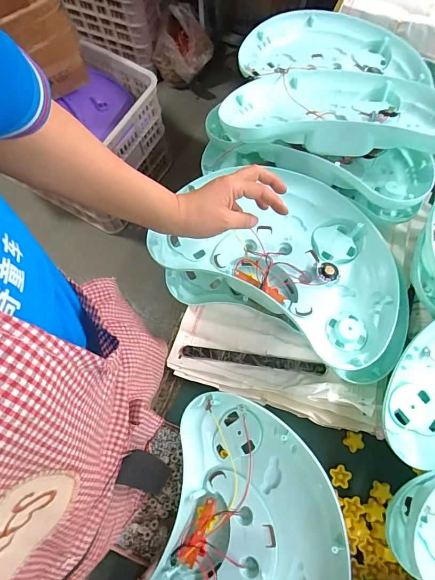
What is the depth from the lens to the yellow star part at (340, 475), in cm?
49.2
